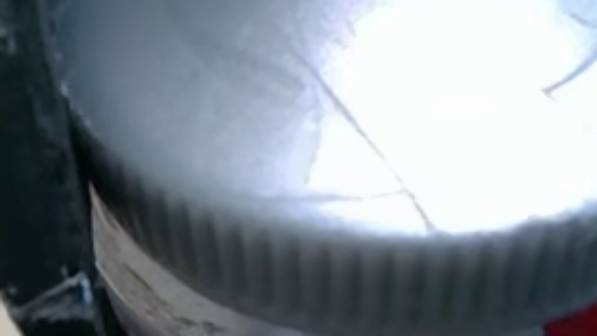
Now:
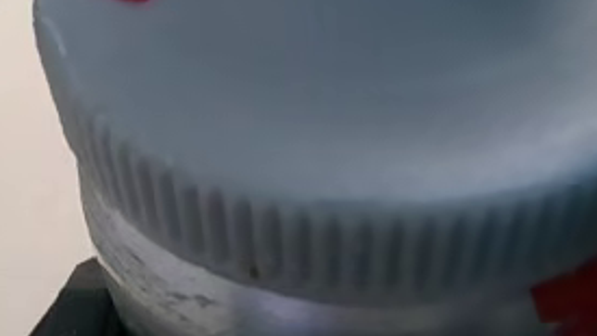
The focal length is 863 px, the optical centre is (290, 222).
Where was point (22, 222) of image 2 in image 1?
out of view
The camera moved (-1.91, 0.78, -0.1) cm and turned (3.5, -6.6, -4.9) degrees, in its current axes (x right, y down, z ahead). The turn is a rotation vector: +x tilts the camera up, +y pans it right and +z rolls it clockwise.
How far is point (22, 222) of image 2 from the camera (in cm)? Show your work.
Match in image 1: out of view, so can't triangulate
Depth by eye ≈ 35.6 cm
